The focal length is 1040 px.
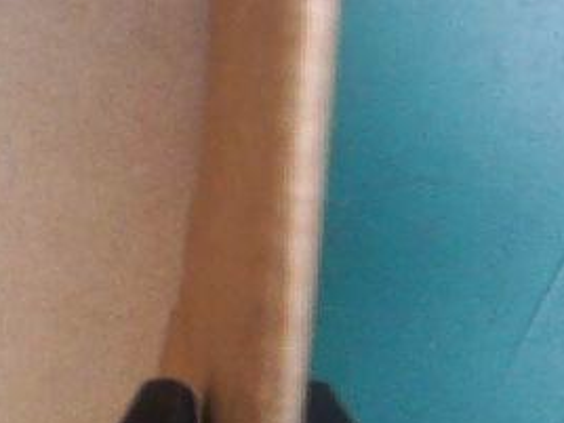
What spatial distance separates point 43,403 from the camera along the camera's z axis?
0.623ft

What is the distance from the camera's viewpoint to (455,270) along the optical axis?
181mm

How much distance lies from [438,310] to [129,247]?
0.06 m

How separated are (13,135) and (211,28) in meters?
0.04

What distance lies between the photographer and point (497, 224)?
7.04 inches

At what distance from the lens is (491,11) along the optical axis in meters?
0.17

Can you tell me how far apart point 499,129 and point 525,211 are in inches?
0.58

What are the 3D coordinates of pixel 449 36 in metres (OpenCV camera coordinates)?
(0.027, -0.029, 0.172)

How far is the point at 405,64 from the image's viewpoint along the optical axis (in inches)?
6.85

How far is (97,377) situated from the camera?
0.617 ft

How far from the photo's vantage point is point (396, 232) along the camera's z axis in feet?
0.59

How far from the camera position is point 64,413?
0.623 feet

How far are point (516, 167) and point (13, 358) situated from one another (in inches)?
3.75

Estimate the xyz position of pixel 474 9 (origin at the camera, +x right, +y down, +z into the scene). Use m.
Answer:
(0.031, -0.033, 0.171)

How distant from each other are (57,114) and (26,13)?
0.71 inches

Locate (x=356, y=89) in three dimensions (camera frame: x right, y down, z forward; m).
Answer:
(0.013, -0.021, 0.176)

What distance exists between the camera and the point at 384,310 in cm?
18.4
